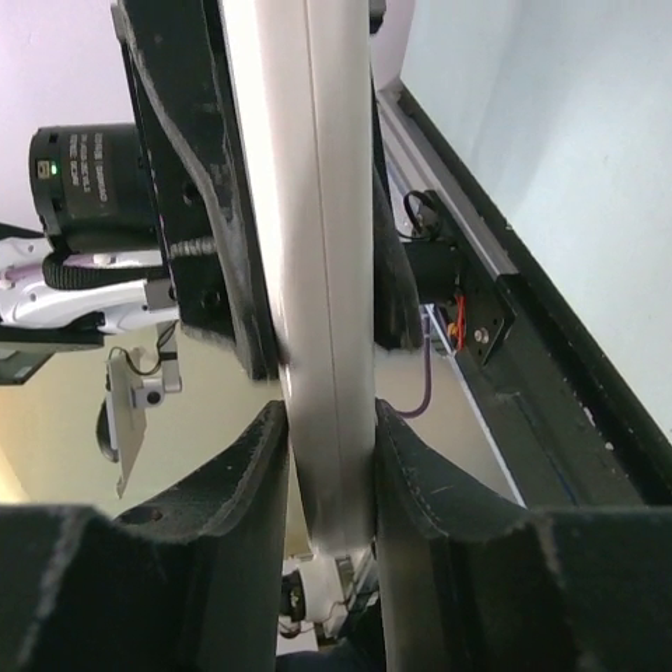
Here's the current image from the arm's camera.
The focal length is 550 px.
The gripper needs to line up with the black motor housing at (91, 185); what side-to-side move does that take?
9.8 centimeters left.
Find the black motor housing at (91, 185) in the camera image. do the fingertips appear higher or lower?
Lower.
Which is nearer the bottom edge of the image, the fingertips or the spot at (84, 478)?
The spot at (84, 478).
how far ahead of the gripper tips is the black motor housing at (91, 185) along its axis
10.8 centimeters.
